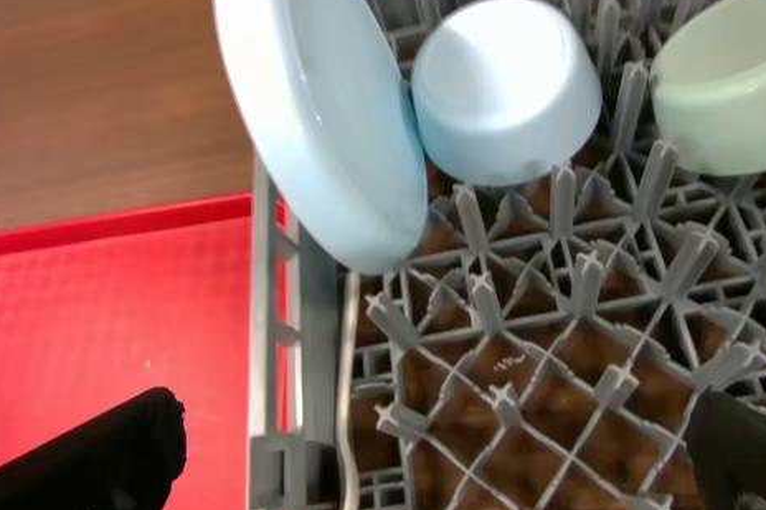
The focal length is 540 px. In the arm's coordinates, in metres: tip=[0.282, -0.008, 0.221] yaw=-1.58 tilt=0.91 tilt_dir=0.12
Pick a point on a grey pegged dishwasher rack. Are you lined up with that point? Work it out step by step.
Grey pegged dishwasher rack: at (573, 339)
Where the gripper would land if it went straight down: (504, 468)
Gap right in the picture ≈ 0.044 m
Gap up in the picture ≈ 0.071 m
Picture right, in the arm's axes = (cos(yaw), sin(yaw)) = (cos(-1.58), sin(-1.58)) = (-0.009, -1.000)
Picture up, in the arm's axes = (-sin(yaw), cos(yaw)) = (1.000, -0.009)
Move = gap right × picture right + gap up × picture up = 0.044 × (-0.009, -1.000) + 0.071 × (1.000, -0.009) = (0.071, -0.045) m
New position = tip + move = (0.282, -0.008) + (0.071, -0.045) = (0.353, -0.053) m
Distance to move = √(0.071² + (-0.045)²) = 0.084 m
Lined up (within 0.02 m)? 0.084 ≥ 0.02, so no
